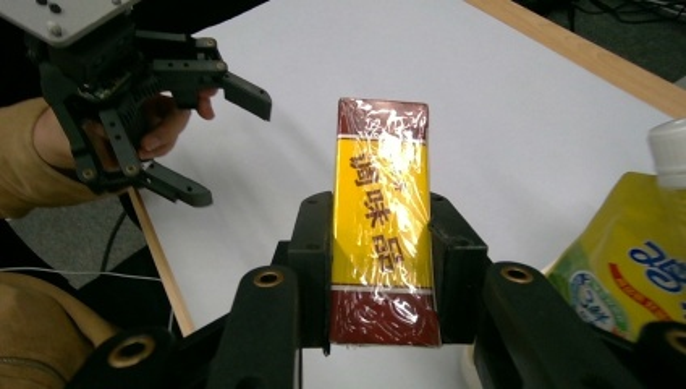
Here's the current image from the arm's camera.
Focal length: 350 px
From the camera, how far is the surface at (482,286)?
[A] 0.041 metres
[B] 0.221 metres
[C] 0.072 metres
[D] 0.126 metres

C

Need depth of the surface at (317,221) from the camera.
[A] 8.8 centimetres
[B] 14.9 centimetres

A

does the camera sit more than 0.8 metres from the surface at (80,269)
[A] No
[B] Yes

B

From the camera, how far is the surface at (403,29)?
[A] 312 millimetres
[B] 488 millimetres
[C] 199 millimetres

B

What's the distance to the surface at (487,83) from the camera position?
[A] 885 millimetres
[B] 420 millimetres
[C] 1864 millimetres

B

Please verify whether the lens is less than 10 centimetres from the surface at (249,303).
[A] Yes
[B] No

A

